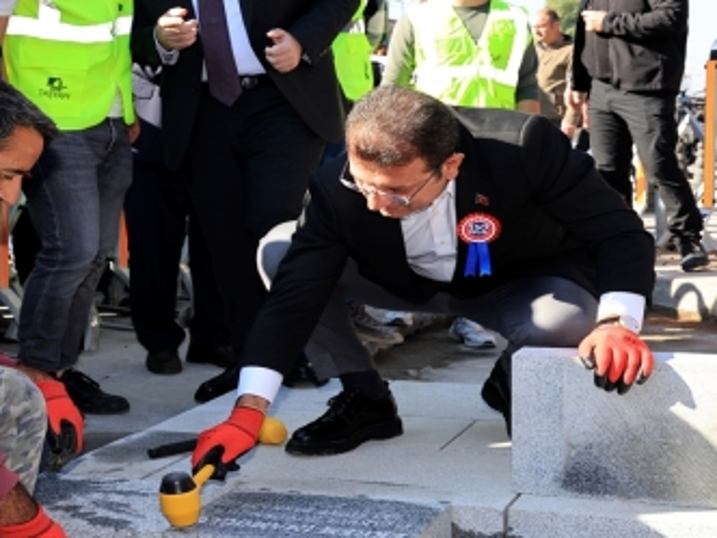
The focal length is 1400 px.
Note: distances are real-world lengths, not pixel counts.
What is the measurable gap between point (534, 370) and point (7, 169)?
1.54 meters

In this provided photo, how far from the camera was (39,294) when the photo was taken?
4.79 m

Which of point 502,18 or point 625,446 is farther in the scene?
point 502,18

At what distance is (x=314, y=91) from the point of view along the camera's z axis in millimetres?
5152

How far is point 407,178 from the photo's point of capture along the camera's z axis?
3644mm

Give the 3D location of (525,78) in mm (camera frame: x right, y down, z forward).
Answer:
(787, -896, 6692)

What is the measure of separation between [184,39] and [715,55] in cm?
540

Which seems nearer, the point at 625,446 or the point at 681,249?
the point at 625,446

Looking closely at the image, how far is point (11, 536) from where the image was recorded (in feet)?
9.18

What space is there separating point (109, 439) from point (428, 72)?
2730 millimetres

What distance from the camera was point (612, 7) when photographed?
788 centimetres

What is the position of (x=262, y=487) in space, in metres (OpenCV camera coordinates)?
(-0.27, 0.62, 3.94)

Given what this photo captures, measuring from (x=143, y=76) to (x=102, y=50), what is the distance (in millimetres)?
600

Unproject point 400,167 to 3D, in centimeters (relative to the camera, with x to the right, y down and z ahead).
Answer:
(11, -26, 362)

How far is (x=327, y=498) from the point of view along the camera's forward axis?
3782 millimetres

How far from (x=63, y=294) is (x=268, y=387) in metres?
1.27

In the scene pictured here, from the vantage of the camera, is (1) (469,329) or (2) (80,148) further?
(1) (469,329)

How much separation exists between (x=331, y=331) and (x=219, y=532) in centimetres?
106

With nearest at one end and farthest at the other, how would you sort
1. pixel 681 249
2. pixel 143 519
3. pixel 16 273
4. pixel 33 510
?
pixel 33 510 < pixel 143 519 < pixel 16 273 < pixel 681 249

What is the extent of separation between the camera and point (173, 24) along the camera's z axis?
4.87 meters

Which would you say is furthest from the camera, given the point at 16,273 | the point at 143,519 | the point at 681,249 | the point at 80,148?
the point at 681,249

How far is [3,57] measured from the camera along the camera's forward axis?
482 cm

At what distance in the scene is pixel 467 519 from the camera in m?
3.70
